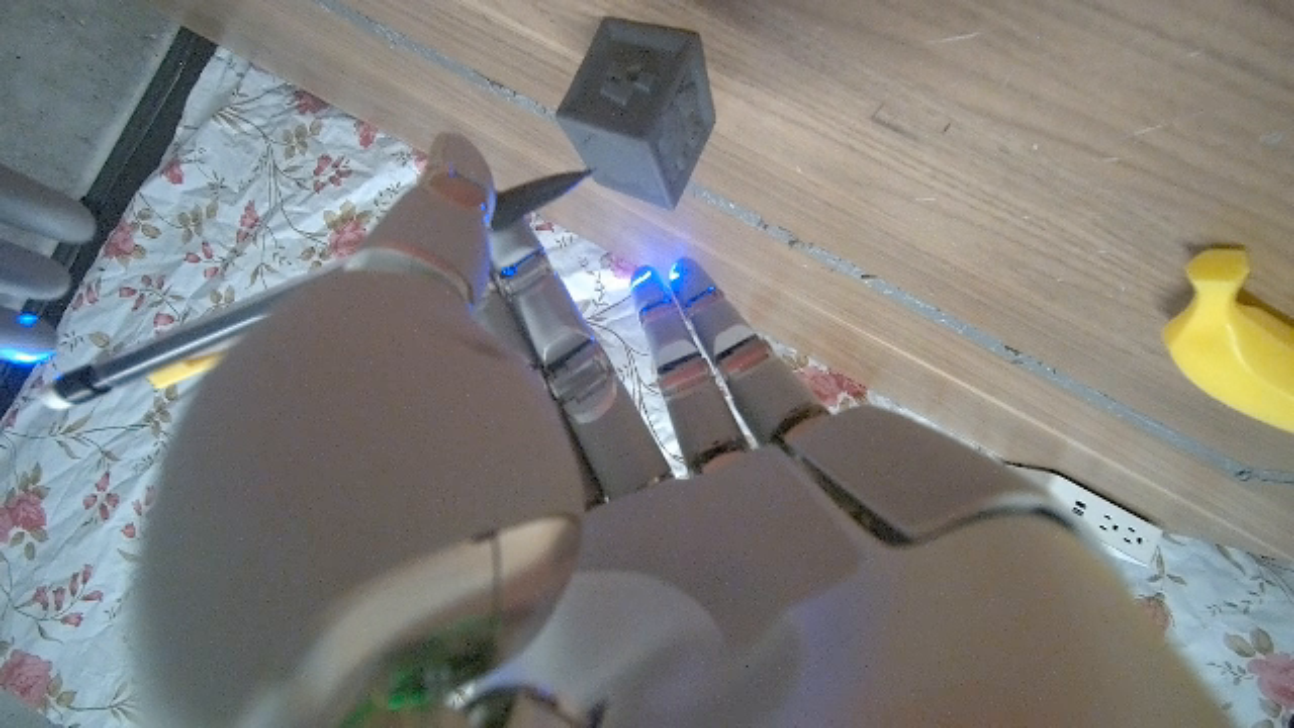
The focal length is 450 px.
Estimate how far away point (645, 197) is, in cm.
25.0
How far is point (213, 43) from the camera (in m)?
0.630
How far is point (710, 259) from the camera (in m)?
0.445
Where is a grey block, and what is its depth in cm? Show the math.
Position in the image: (635, 112)
Edges: (576, 73), (706, 138)
Apparent size = sqrt((706 - 576)^2 + (138 - 73)^2) = 145 px
Physical size ≈ 7.3 cm
Depth = focal length * physical size / apparent size = 450 * 7.3 / 145 = 22.7 cm
